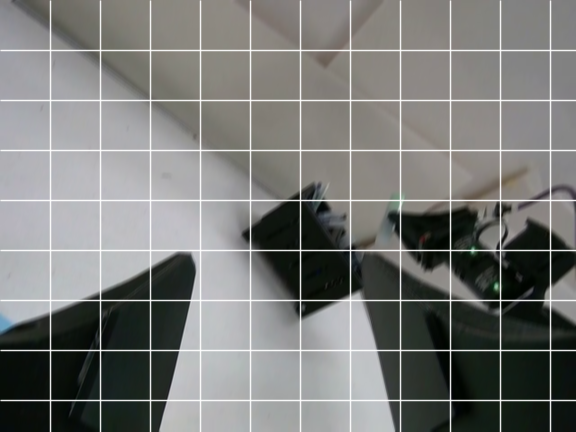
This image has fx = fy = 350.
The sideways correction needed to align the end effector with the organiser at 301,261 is 1.0 inches to the right.
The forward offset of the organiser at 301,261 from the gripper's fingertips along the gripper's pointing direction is 9.4 inches.
